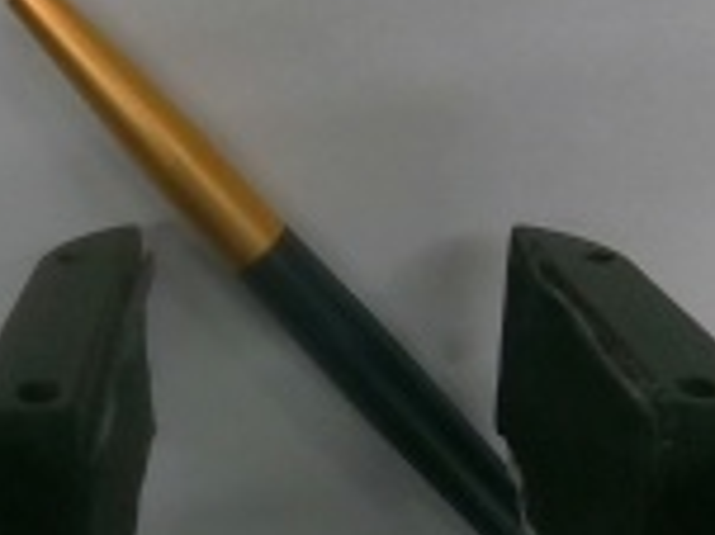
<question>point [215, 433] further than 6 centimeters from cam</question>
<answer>yes</answer>
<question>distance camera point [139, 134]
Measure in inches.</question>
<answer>About 4.0 inches.</answer>
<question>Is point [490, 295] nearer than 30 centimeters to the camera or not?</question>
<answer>yes</answer>
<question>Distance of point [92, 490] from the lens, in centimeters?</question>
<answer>The camera is 6.5 centimeters from point [92, 490].</answer>
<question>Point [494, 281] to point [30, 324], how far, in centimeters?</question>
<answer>About 5.9 centimeters, straight-line.</answer>
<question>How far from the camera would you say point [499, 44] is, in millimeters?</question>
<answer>Estimated at 113 millimeters.</answer>
